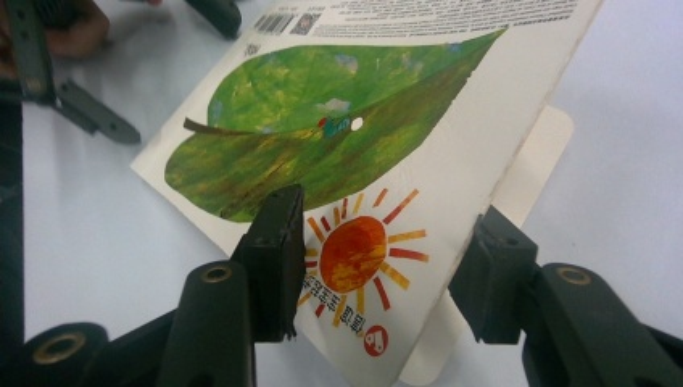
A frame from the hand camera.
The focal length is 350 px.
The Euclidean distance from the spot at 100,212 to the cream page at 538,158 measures 233 mm.
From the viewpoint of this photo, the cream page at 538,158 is 155 mm away.
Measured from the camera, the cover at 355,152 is 129 mm away.
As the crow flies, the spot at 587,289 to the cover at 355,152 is 83 mm.
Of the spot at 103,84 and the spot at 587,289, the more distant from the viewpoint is the spot at 103,84.
